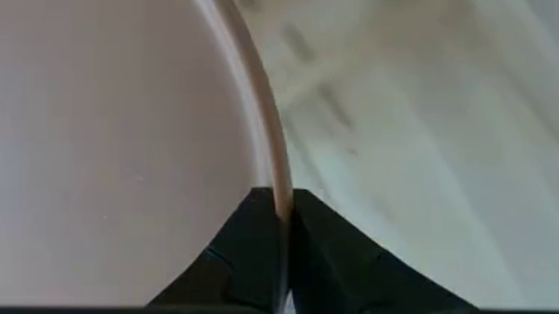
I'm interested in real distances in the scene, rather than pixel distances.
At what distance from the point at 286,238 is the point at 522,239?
273 millimetres

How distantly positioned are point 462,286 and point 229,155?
281 millimetres

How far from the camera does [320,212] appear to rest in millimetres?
94

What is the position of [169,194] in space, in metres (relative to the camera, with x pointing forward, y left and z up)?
(0.120, 0.028, -0.009)

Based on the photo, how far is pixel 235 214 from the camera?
0.294 ft

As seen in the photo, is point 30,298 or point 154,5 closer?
point 154,5

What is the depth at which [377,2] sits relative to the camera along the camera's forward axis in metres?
0.343

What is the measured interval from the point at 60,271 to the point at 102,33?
7.1 cm

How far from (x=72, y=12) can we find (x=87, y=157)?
3.8cm

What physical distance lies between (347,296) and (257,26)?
359 millimetres

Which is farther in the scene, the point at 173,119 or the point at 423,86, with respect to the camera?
the point at 423,86

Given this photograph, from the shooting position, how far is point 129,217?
128 millimetres

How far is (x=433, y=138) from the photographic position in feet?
1.105

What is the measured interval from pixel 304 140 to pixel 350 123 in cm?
4.2

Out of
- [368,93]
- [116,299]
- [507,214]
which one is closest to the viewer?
[116,299]

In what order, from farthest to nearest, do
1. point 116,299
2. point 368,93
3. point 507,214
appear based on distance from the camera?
1. point 368,93
2. point 507,214
3. point 116,299

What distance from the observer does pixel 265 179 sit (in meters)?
0.103

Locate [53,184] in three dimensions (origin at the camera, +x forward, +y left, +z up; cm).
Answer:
(13.5, 6.5, -0.8)

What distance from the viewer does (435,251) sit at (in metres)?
0.348

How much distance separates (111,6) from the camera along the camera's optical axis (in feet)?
0.366

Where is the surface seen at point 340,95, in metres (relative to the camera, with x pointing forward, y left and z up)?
(0.368, -0.045, 0.047)

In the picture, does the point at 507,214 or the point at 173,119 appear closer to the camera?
the point at 173,119

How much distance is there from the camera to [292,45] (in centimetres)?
38.5
